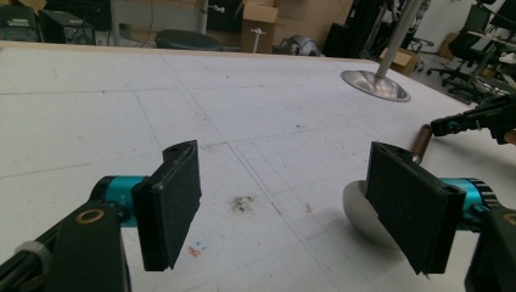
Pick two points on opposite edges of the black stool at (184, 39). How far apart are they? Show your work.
Physical span: about 29.1 cm
Edge pixels: (155, 38), (217, 41)
Apparent span = sqrt((217 - 155)^2 + (41 - 38)^2) = 62 px
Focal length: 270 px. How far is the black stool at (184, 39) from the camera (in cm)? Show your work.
Depth = focal length * physical span / apparent span = 270 * 29.1 / 62 = 126.7 cm
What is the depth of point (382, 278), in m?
0.18
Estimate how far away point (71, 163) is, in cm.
20.4
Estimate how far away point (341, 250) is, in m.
0.19
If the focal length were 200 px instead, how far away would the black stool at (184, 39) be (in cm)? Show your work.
Depth = focal length * physical span / apparent span = 200 * 29.1 / 62 = 93.9 cm
